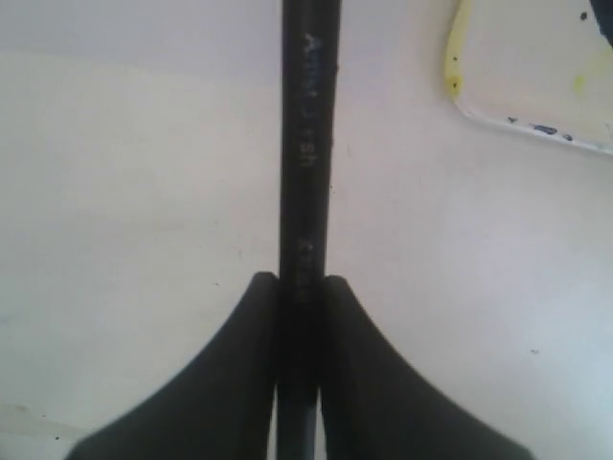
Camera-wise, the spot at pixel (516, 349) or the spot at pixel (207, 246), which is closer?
The spot at pixel (207, 246)
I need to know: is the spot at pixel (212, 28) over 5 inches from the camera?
Yep
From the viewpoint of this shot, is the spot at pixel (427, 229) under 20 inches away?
Yep
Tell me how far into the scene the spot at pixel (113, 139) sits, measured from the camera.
7.7 inches
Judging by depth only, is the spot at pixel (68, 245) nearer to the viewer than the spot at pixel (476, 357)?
Yep
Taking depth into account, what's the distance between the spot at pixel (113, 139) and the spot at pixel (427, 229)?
6.2 inches
